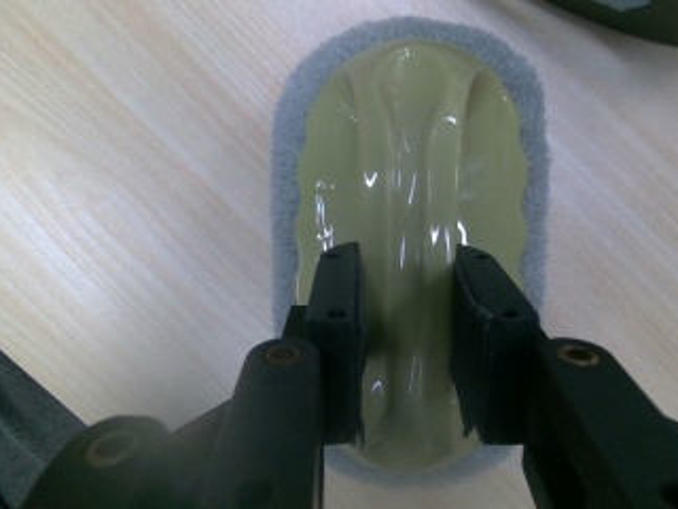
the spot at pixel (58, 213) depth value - 176 mm
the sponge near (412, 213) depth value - 93 mm
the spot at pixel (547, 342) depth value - 74 mm
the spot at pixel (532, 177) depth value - 154 mm
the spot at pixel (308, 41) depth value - 156 mm
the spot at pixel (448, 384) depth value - 95 mm
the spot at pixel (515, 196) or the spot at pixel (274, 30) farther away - The spot at pixel (274, 30)
